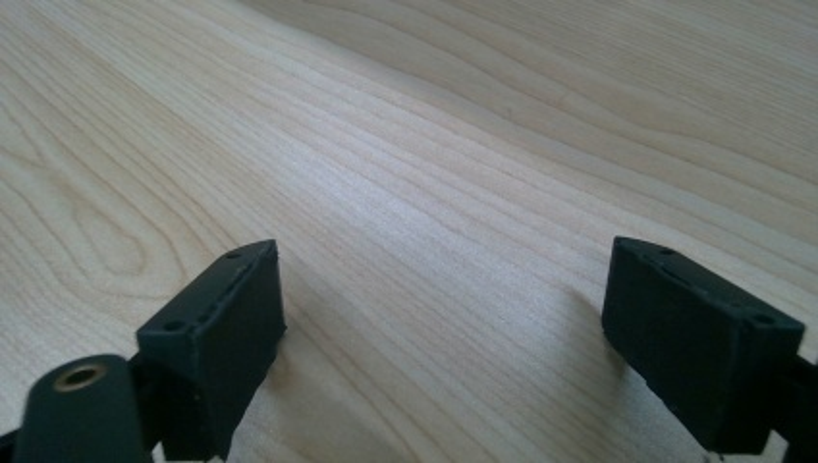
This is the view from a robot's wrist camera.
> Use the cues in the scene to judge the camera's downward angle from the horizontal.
~62 degrees
